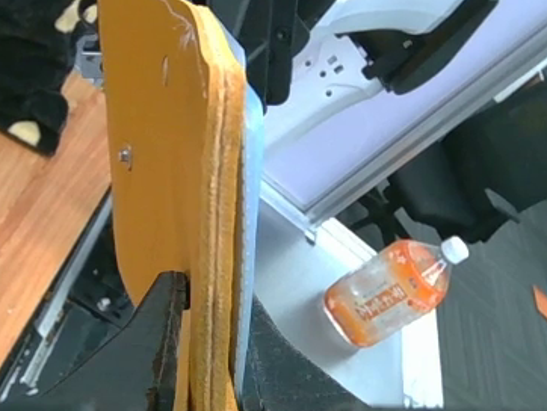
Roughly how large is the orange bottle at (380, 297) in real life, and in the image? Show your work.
True size ≈ 20.2 cm
Endpoints: (336, 327), (463, 243)
Apparent size = √((463 − 336)² + (327 − 243)²) = 152 px
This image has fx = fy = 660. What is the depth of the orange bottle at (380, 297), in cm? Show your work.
Distance = focal length × true size / apparent size = 660 × 20.2 / 152 = 87.7 cm
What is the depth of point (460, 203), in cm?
249.3
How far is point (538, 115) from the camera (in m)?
2.577
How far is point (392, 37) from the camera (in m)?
0.548
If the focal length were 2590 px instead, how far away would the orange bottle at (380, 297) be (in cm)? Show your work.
Distance = focal length × true size / apparent size = 2590 × 20.2 / 152 = 344.2 cm
